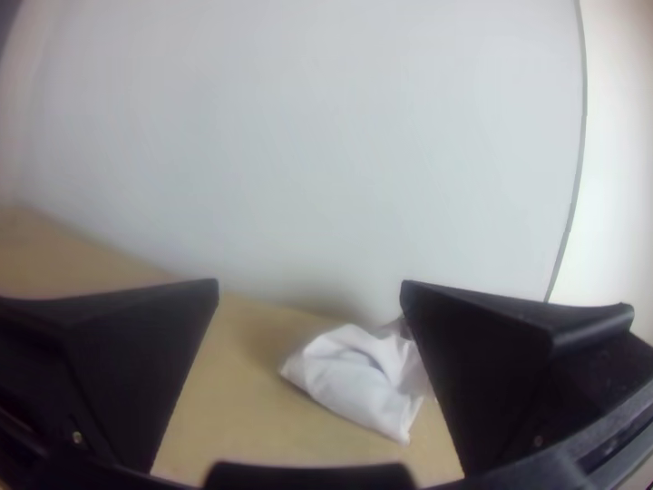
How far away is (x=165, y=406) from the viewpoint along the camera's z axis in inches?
2.69

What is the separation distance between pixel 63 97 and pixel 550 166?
144.6 cm

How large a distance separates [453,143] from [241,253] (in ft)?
1.763

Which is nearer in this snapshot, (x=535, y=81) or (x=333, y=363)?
(x=333, y=363)

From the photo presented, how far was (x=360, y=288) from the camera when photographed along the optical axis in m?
0.698

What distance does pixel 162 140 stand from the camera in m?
0.665

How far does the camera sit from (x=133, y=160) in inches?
26.89

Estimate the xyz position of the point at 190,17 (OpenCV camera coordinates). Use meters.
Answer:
(-0.348, -0.576, 0.586)

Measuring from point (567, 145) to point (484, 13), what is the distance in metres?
0.384

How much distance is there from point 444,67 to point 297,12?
0.362 metres

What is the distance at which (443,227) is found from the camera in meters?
0.651

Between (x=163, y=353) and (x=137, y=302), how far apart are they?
0.017 meters

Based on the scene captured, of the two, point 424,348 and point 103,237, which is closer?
point 424,348

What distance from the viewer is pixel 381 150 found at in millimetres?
628

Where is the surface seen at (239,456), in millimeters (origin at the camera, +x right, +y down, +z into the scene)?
(-79, 208, 242)

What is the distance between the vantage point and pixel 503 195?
62.1 centimetres

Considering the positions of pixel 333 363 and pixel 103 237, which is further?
pixel 103 237

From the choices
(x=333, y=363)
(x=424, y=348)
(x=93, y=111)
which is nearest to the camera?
(x=424, y=348)

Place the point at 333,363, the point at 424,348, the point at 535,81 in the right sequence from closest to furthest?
the point at 424,348, the point at 333,363, the point at 535,81

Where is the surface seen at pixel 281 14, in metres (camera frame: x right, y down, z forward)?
(-0.100, -0.530, 0.574)

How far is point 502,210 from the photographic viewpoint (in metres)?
0.628

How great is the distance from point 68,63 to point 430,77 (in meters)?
1.126

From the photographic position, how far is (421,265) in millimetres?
674
